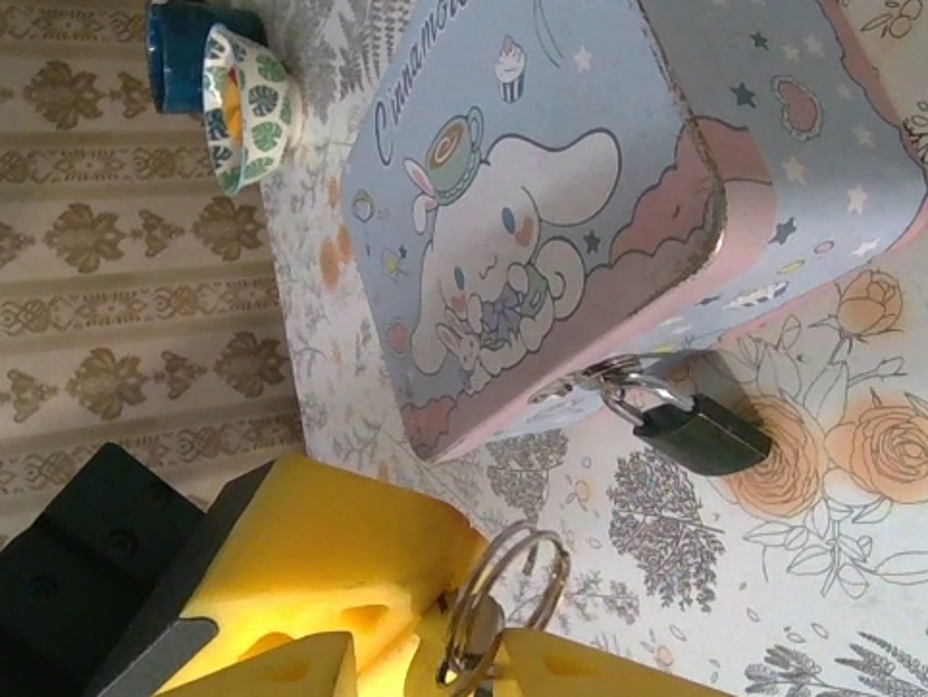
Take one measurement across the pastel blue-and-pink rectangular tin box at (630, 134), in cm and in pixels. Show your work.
Real size: about 19.2 cm
Opposite edges: (344, 221), (871, 62)
Size in pixels = sqrt((871 - 344)^2 + (221 - 62)^2) = 550 px
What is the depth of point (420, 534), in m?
0.110
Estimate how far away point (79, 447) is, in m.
0.685
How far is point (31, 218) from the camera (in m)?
0.692
